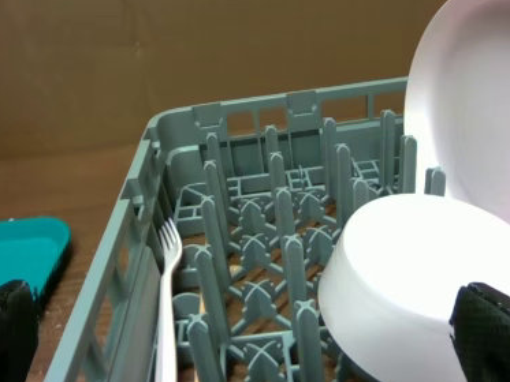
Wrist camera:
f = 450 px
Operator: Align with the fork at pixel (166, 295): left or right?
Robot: Left for the fork at pixel (166, 295).
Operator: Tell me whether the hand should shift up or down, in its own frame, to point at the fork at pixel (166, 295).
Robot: Shift down.
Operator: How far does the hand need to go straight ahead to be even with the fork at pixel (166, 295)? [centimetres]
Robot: Roughly 16.5 cm.
